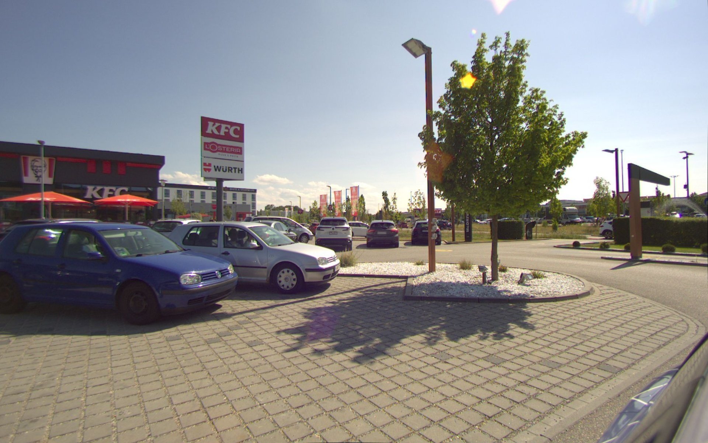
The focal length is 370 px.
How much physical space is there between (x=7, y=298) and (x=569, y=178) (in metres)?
10.7

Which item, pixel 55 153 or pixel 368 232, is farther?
pixel 55 153

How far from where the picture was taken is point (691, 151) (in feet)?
101

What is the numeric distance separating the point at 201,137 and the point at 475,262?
62.7 meters

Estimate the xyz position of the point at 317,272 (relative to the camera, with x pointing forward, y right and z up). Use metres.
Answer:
(7.32, -0.64, -1.06)

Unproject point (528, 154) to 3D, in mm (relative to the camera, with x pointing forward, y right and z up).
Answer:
(6612, 3237, 1082)

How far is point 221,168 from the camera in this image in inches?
2637

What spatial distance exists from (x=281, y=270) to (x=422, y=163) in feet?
12.4

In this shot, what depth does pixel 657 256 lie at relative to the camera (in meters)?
14.3

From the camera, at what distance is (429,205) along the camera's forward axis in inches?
382

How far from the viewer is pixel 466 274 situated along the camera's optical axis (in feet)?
29.7

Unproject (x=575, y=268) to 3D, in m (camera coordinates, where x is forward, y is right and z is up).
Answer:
(10.58, 6.55, -1.42)

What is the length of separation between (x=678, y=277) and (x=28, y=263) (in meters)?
13.4

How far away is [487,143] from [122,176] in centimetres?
3152

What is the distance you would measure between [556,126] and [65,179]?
33.6 m

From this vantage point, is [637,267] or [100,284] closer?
[100,284]

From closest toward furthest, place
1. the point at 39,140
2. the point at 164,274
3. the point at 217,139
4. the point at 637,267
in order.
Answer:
the point at 164,274 → the point at 637,267 → the point at 39,140 → the point at 217,139

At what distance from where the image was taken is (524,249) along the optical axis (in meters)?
17.8

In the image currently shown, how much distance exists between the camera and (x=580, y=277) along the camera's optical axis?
846 centimetres

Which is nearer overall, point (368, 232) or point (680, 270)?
point (680, 270)

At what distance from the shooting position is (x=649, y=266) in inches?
431

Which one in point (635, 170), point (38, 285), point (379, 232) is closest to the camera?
point (38, 285)

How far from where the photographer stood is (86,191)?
2911 cm
